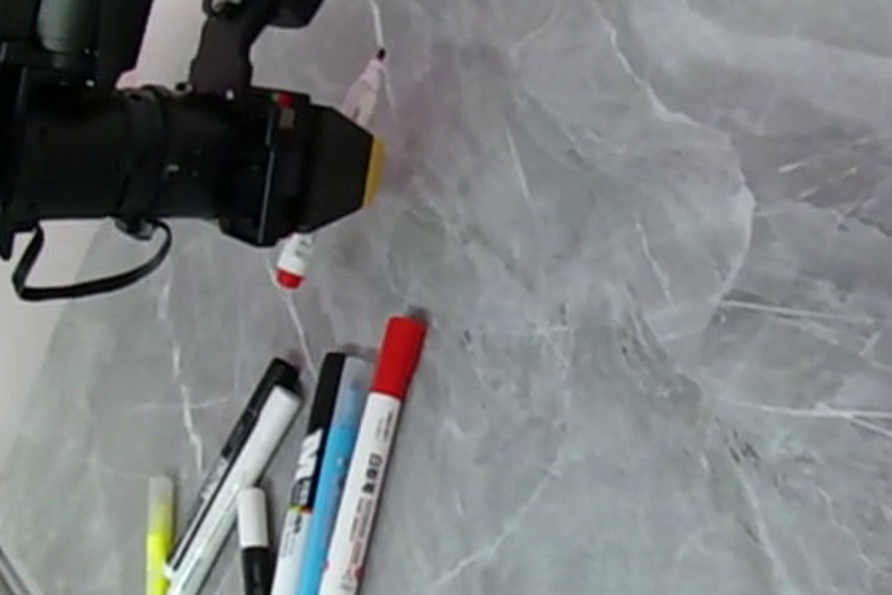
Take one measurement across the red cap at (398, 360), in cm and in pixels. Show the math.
Real span ≈ 3.8 cm
Edge pixels: (389, 396), (409, 318)
Apparent span = √((409 − 389)² + (396 − 318)²) = 81 px
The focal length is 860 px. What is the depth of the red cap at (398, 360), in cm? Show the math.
Depth = focal length × real span / apparent span = 860 × 3.8 / 81 = 40.3 cm
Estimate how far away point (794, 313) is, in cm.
31.5
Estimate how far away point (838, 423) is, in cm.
29.2
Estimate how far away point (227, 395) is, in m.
0.473
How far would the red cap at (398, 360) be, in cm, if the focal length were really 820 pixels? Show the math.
Depth = focal length × real span / apparent span = 820 × 3.8 / 81 = 38.5 cm
